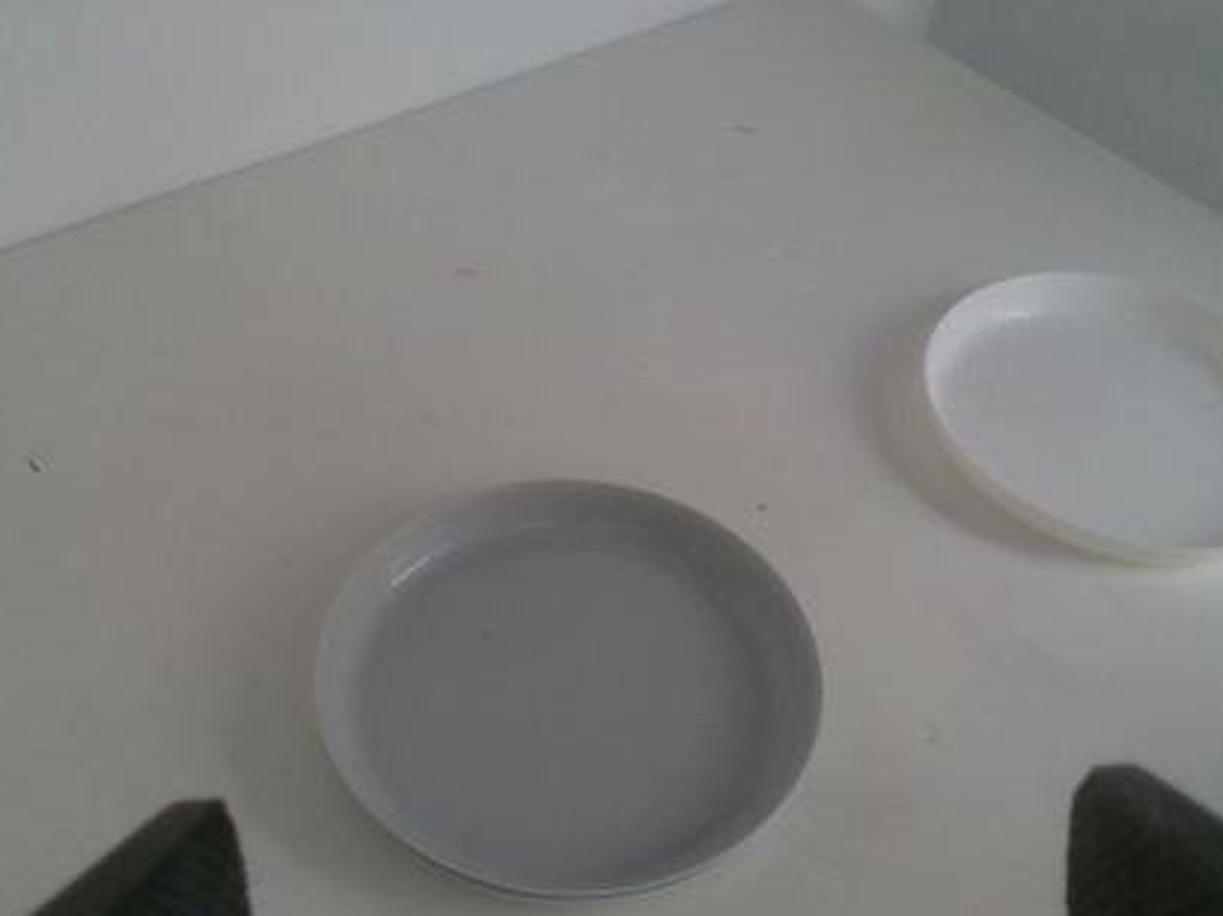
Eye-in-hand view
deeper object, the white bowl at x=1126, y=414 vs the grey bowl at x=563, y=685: the white bowl
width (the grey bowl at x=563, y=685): 182 mm
